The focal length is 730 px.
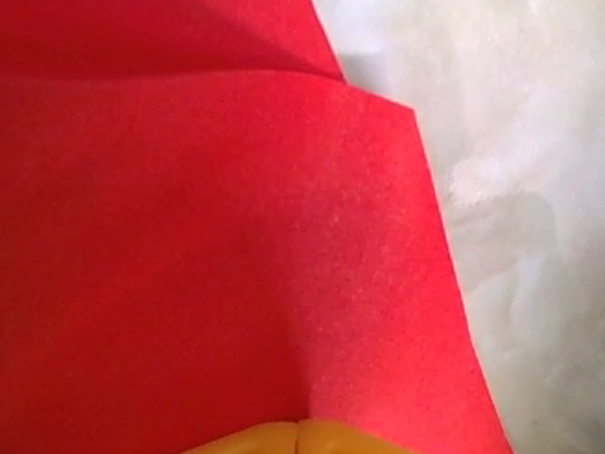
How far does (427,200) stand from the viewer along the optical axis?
0.299 ft

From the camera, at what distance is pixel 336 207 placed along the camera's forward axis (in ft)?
0.268

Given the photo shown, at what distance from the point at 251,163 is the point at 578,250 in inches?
2.70

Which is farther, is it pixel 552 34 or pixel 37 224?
pixel 552 34

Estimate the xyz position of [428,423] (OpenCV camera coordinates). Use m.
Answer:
(0.018, 0.029, 0.108)

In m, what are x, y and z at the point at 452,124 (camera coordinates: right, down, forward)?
(0.019, -0.013, 0.091)

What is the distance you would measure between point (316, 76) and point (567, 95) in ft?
0.151

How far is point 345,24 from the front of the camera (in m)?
0.076

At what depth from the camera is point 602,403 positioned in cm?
14.4

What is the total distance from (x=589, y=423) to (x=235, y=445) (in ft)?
0.292

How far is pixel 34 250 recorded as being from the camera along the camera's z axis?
6.3cm

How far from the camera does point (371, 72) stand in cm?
8.0

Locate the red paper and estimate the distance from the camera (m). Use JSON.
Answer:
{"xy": [41, 257], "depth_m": 0.064}

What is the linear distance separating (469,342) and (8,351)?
0.219 feet

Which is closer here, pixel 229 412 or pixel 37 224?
pixel 37 224

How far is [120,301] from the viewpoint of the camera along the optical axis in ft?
0.229

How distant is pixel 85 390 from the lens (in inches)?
2.81
